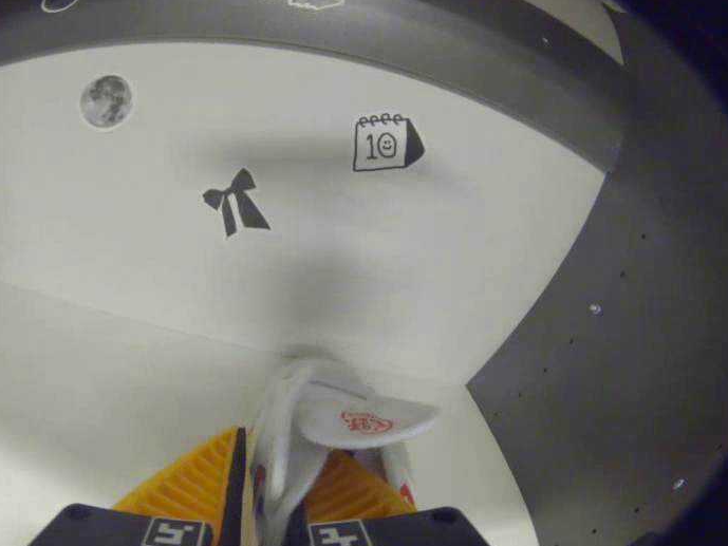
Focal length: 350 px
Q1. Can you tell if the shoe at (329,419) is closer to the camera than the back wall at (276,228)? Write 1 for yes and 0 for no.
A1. 1

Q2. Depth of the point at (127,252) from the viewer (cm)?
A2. 19.8 centimeters

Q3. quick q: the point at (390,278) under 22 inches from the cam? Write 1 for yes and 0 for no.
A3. 1

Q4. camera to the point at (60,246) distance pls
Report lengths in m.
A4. 0.182 meters

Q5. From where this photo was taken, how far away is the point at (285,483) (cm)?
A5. 8.8 centimeters

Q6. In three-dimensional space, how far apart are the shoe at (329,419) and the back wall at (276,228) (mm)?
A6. 136 millimeters

